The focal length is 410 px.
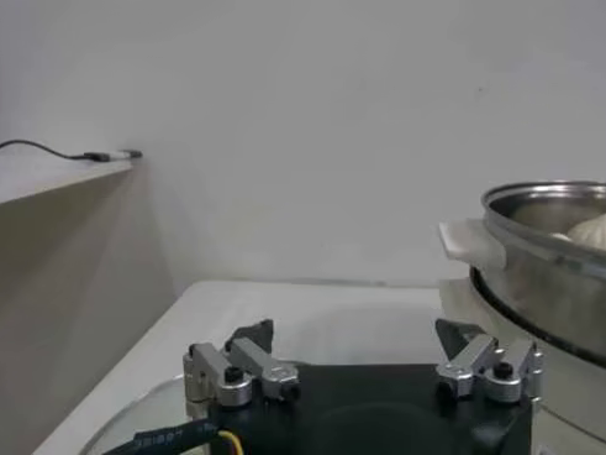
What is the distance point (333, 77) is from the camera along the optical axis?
0.614 metres

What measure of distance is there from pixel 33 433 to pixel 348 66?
1.029 m

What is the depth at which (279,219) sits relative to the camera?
69.9 cm

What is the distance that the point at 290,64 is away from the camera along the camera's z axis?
0.620 meters

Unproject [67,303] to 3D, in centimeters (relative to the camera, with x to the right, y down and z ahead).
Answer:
(-45.7, 14.8, 82.0)

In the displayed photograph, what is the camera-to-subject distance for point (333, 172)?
25.94 inches

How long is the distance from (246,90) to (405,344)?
0.446 meters

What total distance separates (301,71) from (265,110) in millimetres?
83

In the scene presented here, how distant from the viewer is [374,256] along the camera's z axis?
691mm

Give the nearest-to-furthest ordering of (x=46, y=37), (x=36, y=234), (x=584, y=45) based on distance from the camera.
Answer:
1. (x=584, y=45)
2. (x=46, y=37)
3. (x=36, y=234)

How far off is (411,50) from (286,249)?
1.227 feet

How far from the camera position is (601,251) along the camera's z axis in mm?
225

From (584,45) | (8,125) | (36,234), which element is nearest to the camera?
(584,45)

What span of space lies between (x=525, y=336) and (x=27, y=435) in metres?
1.102

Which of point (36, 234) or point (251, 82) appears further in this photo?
point (36, 234)

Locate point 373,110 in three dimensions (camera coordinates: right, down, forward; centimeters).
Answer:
(10.9, -17.9, 61.9)

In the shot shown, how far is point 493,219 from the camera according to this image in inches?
12.27

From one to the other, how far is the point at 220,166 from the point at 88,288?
0.367m

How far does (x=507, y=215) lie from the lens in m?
0.406

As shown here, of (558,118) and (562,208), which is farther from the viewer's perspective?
(558,118)

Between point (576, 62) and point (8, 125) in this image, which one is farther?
point (8, 125)

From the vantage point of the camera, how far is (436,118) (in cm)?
60.5

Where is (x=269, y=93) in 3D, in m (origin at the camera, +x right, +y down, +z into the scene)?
(-0.051, -0.208, 0.638)
